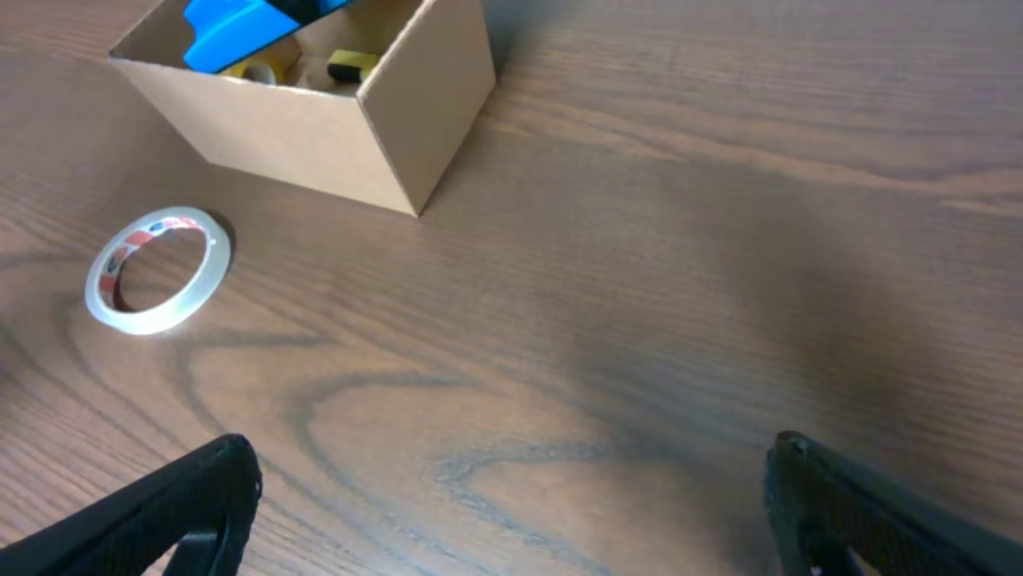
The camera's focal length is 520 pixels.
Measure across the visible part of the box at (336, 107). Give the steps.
True size ≈ 21.7 cm
Edge pixels: (155, 107), (480, 107)
Apparent size = 480 - 155 = 325 px
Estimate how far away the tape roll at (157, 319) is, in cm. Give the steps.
True size ≈ 9.2 cm
Edge pixels: (106, 322), (211, 217)
Apparent size = √((211 - 106)² + (322 - 217)²) = 148 px
Distance = focal length · true size / apparent size = 520 · 9.2 / 148 = 32.3 cm
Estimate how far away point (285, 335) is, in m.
0.313
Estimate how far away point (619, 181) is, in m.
0.331
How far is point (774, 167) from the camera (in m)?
0.319
